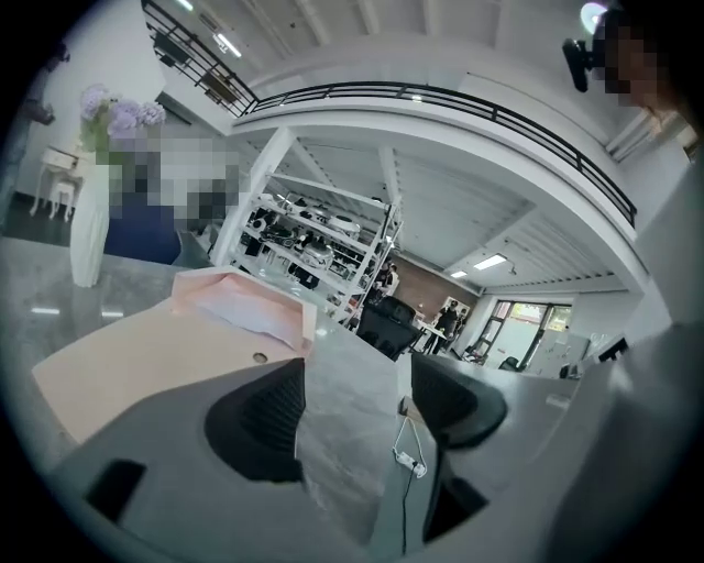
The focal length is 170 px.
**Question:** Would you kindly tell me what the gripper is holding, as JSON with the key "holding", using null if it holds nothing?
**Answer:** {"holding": null}

**Question:** What distance is there between the surface at (444,173) and the point at (259,312), in meters? Answer in JSON.
**Answer:** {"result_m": 2.56}

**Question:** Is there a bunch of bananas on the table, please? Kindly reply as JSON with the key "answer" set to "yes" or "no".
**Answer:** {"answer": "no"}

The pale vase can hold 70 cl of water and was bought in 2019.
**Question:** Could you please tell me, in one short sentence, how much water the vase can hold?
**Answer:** The vase can hold 70 cl of water.

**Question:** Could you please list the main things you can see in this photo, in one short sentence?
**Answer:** I can see purple flowers, an open pale envelope-like folder, white shelving, a black office chair and a balcony with a dark railing.

